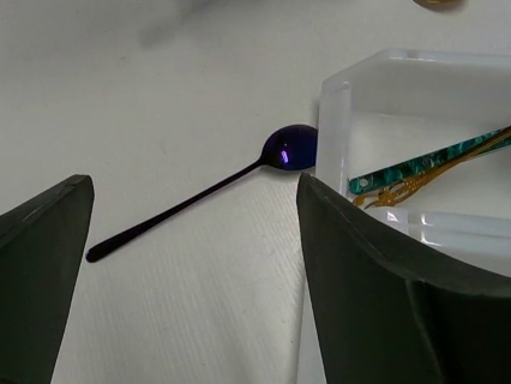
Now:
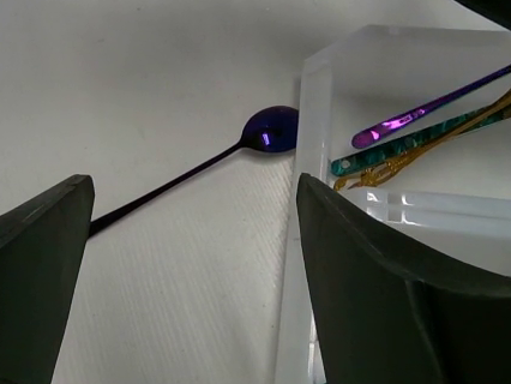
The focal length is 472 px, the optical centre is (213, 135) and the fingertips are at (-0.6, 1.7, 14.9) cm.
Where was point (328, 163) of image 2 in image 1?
[346, 182]
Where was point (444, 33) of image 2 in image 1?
[463, 55]
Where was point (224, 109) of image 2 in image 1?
[244, 127]
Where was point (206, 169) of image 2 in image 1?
[226, 185]
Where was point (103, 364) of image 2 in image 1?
[126, 375]
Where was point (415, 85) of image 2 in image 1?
[434, 107]
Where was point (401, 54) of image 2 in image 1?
[421, 77]
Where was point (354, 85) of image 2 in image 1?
[374, 106]
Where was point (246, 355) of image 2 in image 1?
[266, 370]
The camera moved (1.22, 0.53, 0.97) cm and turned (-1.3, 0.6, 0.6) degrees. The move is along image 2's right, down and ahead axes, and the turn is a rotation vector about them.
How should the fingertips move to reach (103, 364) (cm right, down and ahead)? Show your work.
Match in image 1: (126, 375)
Lens distortion: small
Without the rotation = (126, 375) rotated by (1.3, -0.6, -0.6) degrees = (124, 363)
Disparity in x = 124 - 103 = 21 px
Pixels from centre = 124 - 213 = -89 px
Depth = (focal length * move right - pixels from centre * move ahead) / disparity = (472 * 1.22 - (-89) * 0.97) / 21 = (575.84 - (-86.33)) / 21 = 662.17 / 21 = 31.5 cm
Right of the camera = (x - centre x) * depth / focal length = (103 - 213) * 31.5 / 472 = -7.3 cm
Down from the camera = (y - centre y) * depth / focal length = (364 - 135) * 31.5 / 472 = 15.3 cm
From the fingertips = (right, down, depth) - fingertips = (-7.3, 15.3, 31.5) - (-0.6, 1.7, 14.9) = (-6.7, 13.6, 16.6) cm
Between the fingers? no
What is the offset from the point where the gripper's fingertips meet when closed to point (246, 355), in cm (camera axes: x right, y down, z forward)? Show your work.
Match in image 1: (266, 370)
Lens distortion: small
Without the rotation = (266, 370) rotated by (1.3, -0.6, -0.6) degrees = (263, 356)
Disparity in x = 263 - 246 = 17 px
Pixels from centre = 263 - 213 = 50 px
Depth = (focal length * move right - pixels from centre * move ahead) / disparity = (472 * 1.22 - 50 * 0.97) / 17 = (575.84 - 48.5) / 17 = 527.34 / 17 = 31.0 cm
Right of the camera = (x - centre x) * depth / focal length = (246 - 213) * 31.0 / 472 = 2.2 cm
Down from the camera = (y - centre y) * depth / focal length = (355 - 135) * 31.0 / 472 = 14.4 cm
From the fingertips = (right, down, depth) - fingertips = (2.2, 14.4, 31.0) - (-0.6, 1.7, 14.9) = (2.8, 12.7, 16.1) cm
Between the fingers? no
